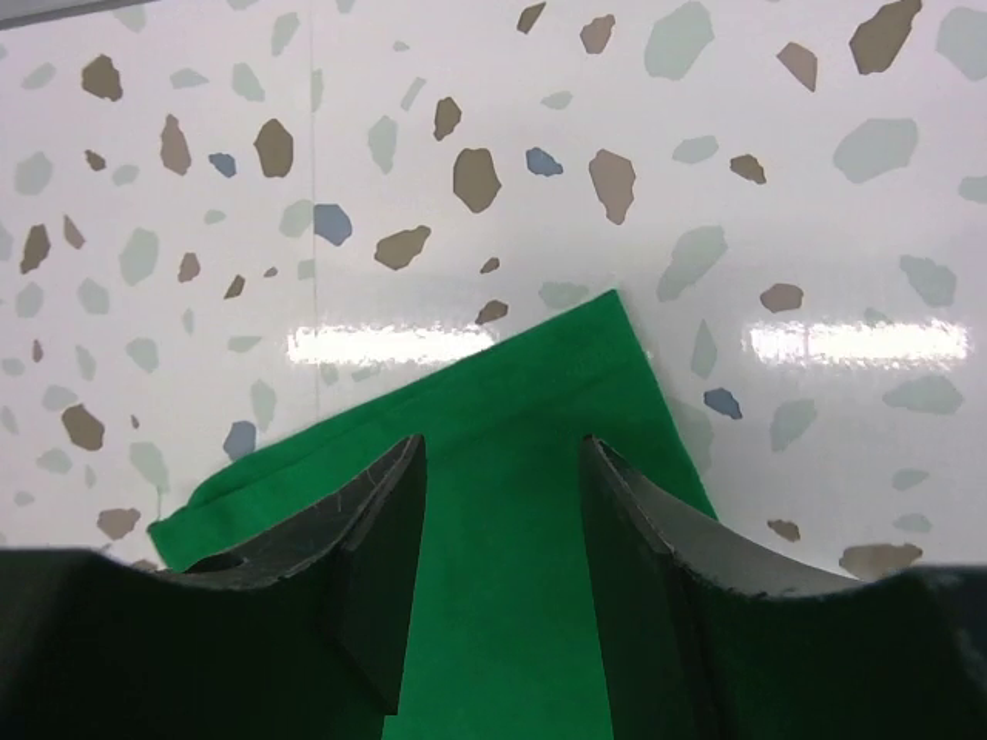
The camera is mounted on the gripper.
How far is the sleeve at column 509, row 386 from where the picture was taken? Roughly 18.0 centimeters from the viewpoint.
